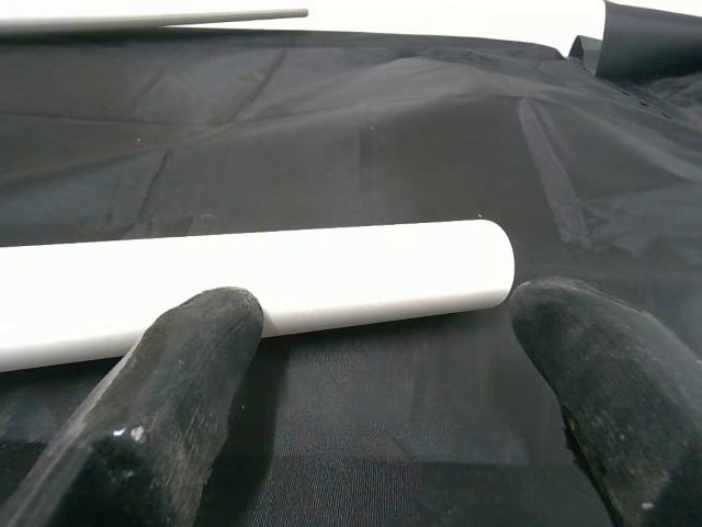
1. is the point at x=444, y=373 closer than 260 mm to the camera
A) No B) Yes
B)
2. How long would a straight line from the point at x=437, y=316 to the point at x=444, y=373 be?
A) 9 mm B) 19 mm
B)
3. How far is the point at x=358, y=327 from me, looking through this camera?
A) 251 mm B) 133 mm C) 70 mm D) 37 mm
B)
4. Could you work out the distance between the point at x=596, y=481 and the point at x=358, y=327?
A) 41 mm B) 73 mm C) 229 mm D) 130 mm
B)
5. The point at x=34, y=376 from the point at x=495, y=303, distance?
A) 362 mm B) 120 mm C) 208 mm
B)
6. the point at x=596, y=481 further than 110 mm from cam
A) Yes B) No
B)
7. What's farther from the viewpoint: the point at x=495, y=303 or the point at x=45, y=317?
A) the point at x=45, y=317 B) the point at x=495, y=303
B)
